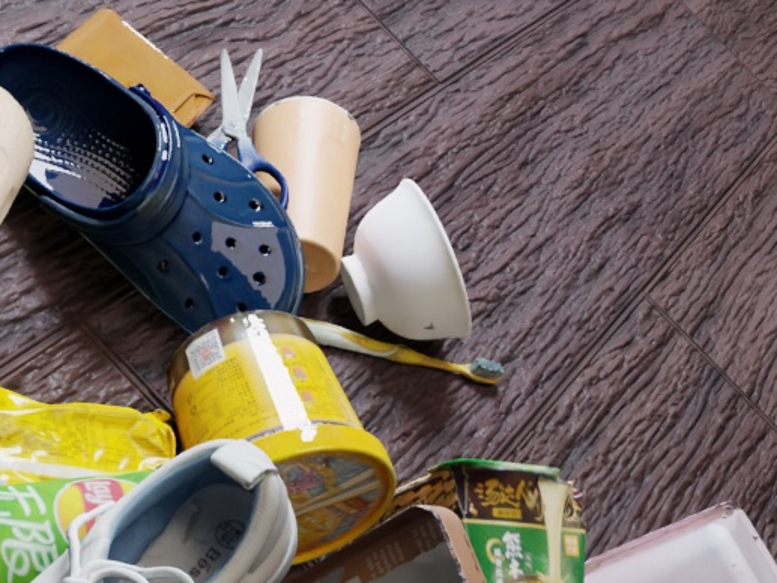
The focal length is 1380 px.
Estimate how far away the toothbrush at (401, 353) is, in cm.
96.4
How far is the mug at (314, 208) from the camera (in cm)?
95.8
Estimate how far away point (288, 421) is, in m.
0.739
